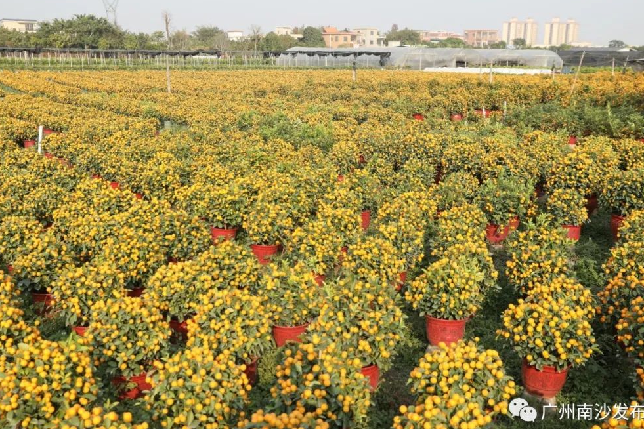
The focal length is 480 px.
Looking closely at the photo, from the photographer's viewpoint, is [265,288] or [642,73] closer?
[265,288]

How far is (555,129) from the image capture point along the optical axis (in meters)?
16.2

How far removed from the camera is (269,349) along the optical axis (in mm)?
5466

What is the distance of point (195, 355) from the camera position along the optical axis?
13.0 feet

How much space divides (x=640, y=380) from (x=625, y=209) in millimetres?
4904

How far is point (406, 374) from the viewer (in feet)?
18.5

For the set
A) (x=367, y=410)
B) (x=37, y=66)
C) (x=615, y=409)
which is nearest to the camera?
(x=615, y=409)

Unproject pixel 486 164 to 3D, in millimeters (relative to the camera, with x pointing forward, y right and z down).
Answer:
(10337, 3544, -1087)

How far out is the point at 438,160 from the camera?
11.3 m

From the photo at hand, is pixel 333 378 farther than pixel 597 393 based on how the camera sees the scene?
No

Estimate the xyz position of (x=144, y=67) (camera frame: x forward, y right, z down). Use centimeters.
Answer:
(5049, -1902, -1568)

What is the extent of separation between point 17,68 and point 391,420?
52463 mm

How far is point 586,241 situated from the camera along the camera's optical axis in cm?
899

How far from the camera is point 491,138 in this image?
457 inches

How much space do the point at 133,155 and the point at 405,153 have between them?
21.2ft

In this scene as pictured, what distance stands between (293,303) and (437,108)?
15823 millimetres

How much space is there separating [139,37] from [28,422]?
75.9 metres

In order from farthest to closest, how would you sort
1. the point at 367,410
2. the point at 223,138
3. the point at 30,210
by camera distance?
the point at 223,138 > the point at 30,210 > the point at 367,410

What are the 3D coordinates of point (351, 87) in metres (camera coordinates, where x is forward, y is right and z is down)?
(26.90, 1.67, -7.19)

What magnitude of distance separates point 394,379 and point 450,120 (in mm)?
14271

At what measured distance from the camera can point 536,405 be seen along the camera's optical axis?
5140 mm

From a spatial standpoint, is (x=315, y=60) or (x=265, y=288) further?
(x=315, y=60)

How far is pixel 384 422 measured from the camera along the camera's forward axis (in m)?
4.85
